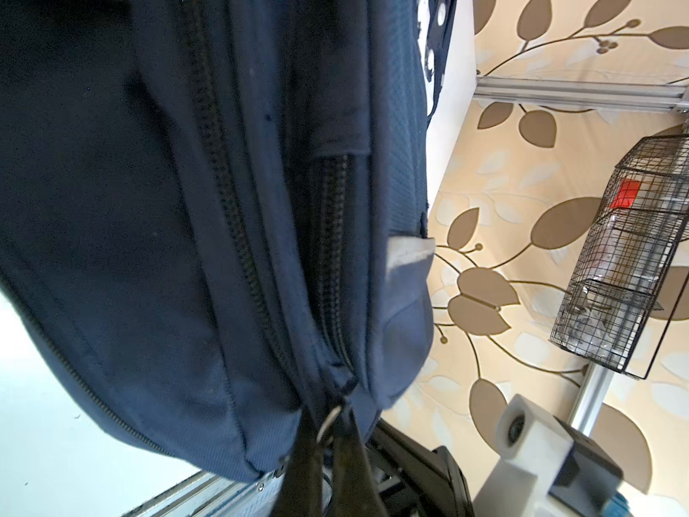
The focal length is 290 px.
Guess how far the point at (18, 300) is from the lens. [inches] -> 3.7 inches
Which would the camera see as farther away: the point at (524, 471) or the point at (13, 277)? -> the point at (524, 471)
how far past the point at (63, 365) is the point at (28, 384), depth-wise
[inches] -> 1.5 inches
